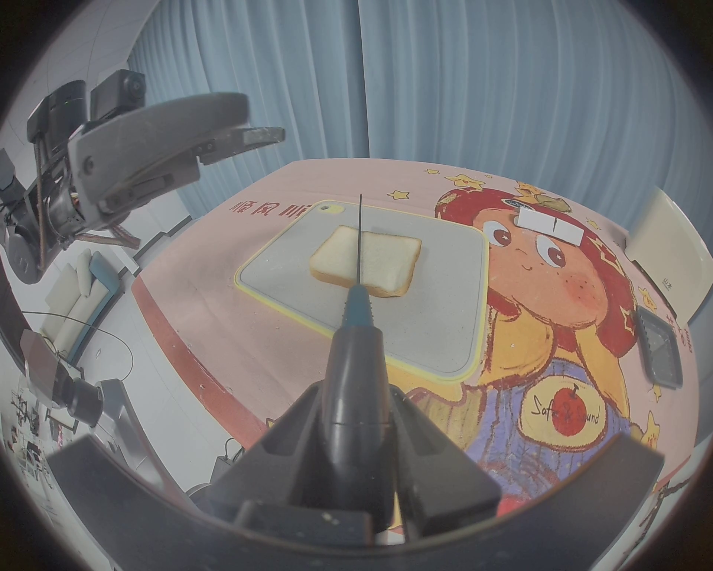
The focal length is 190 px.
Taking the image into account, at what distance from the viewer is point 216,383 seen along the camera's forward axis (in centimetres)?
12.8

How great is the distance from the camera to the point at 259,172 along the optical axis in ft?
4.117

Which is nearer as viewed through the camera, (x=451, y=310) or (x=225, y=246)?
(x=451, y=310)

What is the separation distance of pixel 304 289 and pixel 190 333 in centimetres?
13.5

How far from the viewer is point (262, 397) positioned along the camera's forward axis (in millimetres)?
121

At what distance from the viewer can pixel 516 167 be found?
622 mm

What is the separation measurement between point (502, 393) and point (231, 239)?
375 millimetres

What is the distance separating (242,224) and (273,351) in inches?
10.17

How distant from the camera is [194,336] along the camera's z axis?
158 millimetres

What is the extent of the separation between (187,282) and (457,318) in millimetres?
327

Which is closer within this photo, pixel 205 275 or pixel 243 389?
pixel 243 389

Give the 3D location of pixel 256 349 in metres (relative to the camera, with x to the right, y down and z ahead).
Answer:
(-0.085, 0.054, 0.147)

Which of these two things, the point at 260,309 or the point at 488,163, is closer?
the point at 260,309

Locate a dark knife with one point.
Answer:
(359,306)

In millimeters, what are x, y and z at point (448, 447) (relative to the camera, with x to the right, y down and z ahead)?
(29, 51, 46)

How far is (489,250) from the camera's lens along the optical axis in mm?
197

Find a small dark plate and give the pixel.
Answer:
(660, 349)

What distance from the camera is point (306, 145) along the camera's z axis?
0.971m

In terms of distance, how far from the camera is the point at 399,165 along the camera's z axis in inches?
16.38
